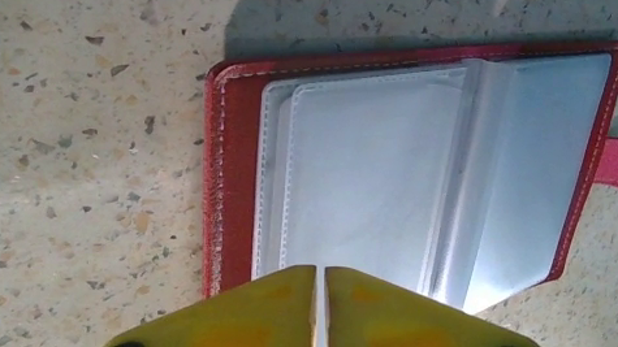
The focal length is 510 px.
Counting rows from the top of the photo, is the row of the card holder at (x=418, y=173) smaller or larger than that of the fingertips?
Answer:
Smaller.
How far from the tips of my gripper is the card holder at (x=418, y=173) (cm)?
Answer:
6.1 centimetres.
